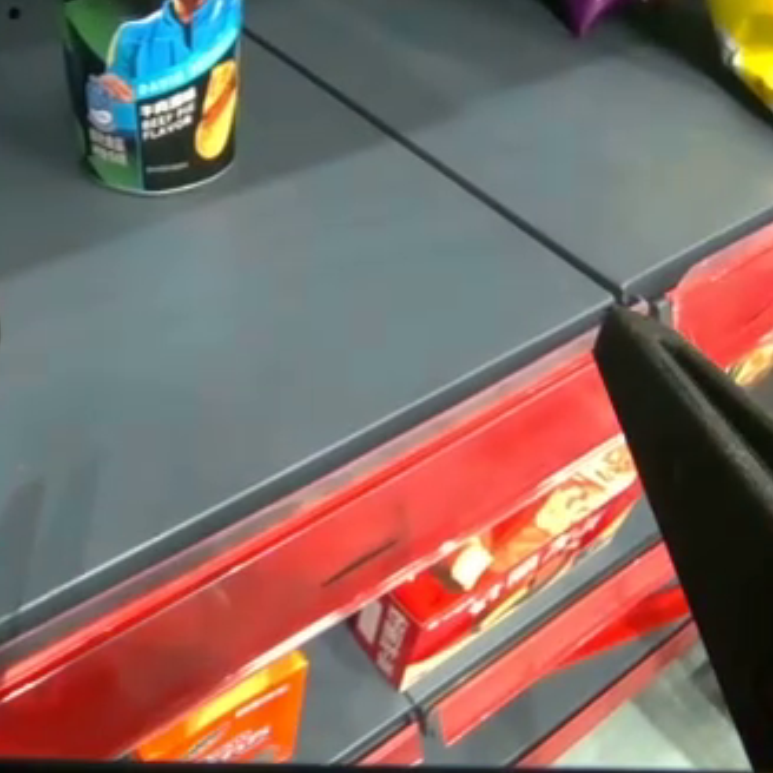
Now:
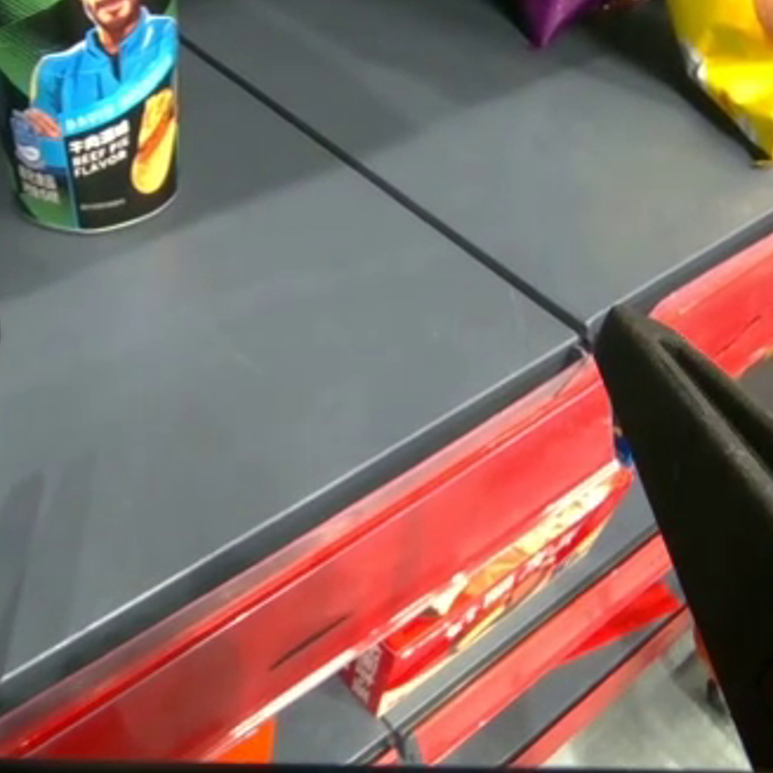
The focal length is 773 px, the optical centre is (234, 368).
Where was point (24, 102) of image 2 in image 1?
[101, 67]
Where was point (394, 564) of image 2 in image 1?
[440, 496]
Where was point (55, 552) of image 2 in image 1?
[129, 471]
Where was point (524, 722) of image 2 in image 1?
[537, 717]
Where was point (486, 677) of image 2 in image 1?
[505, 660]
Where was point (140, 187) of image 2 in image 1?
[202, 152]
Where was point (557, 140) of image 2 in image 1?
[595, 121]
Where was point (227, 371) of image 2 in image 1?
[284, 319]
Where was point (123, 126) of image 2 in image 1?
[191, 92]
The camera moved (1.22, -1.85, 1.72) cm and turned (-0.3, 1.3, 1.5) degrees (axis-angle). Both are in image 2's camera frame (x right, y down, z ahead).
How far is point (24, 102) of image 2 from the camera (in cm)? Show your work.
Match in image 1: (101, 67)
Lens distortion: small
Without the rotation = (101, 67) rotated by (0.3, -1.3, -1.5) degrees = (75, 65)
Disparity in x = 75 - 24 = 51 px
Pixels from centre = 75 - 234 = -159 px
Depth = (focal length * move right - pixels from centre * move ahead) / disparity = (773 * 1.22 - (-159) * 1.72) / 51 = (943.06 - (-273.48)) / 51 = 1216.54 / 51 = 23.9 cm
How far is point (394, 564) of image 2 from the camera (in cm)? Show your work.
Match in image 1: (440, 496)
Lens distortion: small
Without the rotation = (440, 496) rotated by (0.3, -1.3, -1.5) degrees = (424, 486)
Disparity in y = 486 - 564 = -78 px
Pixels from centre = 486 - 368 = 118 px
Depth = (focal length * move down - pixels from centre * move ahead) / disparity = (773 * (-1.85) - 118 * 1.72) / (-78) = (-1430.05 - 202.96) / (-78) = -1633.01 / (-78) = 20.9 cm
